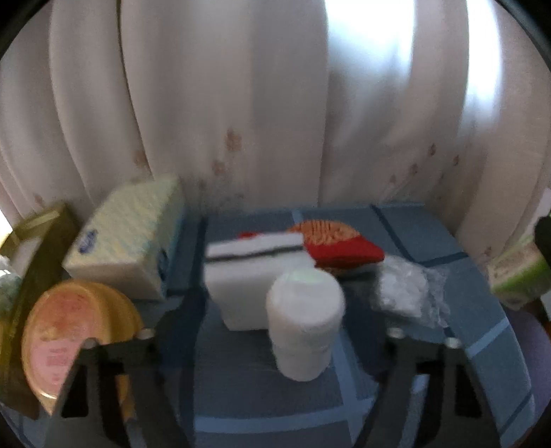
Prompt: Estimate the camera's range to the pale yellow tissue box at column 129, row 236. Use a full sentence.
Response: The pale yellow tissue box at column 129, row 236 appears at a camera distance of 14.8 centimeters.

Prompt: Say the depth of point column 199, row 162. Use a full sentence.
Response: Point column 199, row 162 lies at roughly 21.4 centimeters from the camera.

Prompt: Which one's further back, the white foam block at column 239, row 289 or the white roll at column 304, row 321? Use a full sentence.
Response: Of the white foam block at column 239, row 289 and the white roll at column 304, row 321, the one farther from the camera is the white foam block.

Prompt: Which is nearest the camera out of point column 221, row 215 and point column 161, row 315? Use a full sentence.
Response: Checking point column 221, row 215 against point column 161, row 315, the one with less depth is point column 161, row 315.

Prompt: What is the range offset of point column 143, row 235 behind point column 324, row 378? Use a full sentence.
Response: The difference in camera distance, point column 143, row 235 minus point column 324, row 378, is 3.7 centimeters.

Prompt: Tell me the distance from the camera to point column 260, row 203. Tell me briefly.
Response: Point column 260, row 203 is at a depth of 25.1 centimeters.

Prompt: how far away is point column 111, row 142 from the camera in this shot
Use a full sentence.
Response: The camera sees point column 111, row 142 at a depth of 17.1 centimeters.

